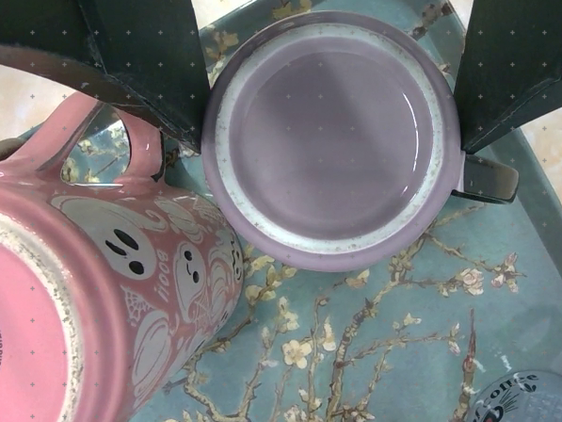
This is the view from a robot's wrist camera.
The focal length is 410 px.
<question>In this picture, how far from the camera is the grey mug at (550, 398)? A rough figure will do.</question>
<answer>Approx. 19cm</answer>
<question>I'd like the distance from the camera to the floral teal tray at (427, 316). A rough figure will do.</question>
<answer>Approx. 21cm</answer>
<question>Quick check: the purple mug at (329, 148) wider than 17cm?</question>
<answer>No</answer>
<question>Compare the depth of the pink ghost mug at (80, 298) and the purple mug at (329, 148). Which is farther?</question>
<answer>The purple mug</answer>
